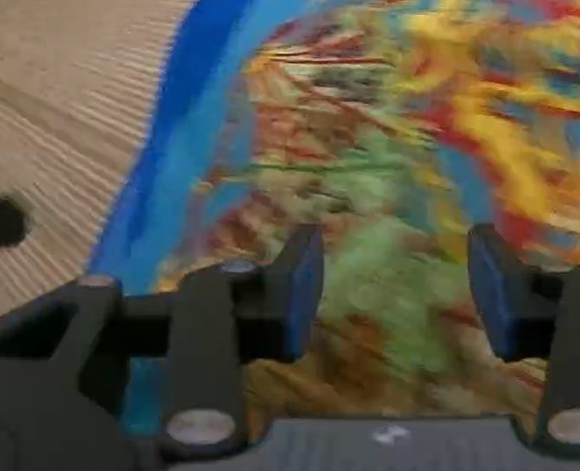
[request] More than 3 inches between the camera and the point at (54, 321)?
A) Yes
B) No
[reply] A
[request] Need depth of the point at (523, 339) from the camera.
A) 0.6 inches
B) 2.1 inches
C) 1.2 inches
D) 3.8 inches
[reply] D
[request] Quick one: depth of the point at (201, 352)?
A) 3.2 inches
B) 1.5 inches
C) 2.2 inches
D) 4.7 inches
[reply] A
